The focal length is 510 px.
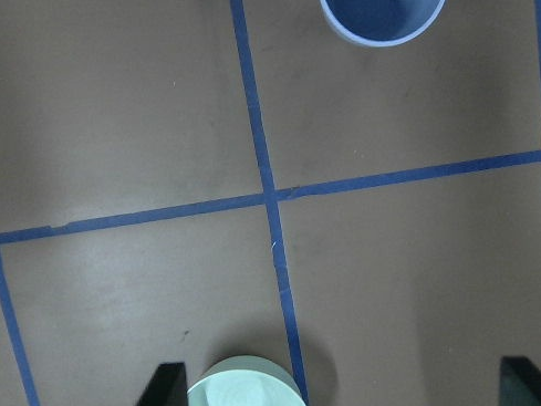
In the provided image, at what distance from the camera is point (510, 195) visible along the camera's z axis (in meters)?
0.420

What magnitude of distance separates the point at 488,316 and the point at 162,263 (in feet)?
0.947

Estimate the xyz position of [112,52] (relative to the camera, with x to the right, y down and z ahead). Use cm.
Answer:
(-12.6, -12.1, 41.7)

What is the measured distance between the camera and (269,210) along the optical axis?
1.434ft

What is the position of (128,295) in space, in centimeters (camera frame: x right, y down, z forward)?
(-12.3, 8.1, 46.2)

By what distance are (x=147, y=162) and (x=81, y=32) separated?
114 millimetres

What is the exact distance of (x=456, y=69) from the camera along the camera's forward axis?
0.401 metres

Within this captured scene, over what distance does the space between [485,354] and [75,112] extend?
409 mm

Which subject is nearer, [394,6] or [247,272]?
[394,6]

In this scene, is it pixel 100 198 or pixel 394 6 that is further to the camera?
pixel 100 198

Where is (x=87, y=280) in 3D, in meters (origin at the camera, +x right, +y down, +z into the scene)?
(-0.159, 0.067, 0.462)

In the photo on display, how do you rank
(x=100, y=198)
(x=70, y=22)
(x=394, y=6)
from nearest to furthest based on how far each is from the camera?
1. (x=394, y=6)
2. (x=70, y=22)
3. (x=100, y=198)

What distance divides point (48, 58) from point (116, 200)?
0.127 meters

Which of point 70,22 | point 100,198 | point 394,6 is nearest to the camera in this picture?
point 394,6

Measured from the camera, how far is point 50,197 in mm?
448

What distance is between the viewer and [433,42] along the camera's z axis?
39.9 centimetres

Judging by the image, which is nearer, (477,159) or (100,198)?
(477,159)

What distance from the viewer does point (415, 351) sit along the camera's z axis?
0.456 meters

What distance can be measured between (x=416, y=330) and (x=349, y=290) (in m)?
0.071

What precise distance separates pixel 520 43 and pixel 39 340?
1.582 feet

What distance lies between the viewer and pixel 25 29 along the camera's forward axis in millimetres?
418

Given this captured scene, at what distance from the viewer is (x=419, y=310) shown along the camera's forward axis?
447 mm

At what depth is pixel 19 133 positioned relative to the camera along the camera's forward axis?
1.434 feet
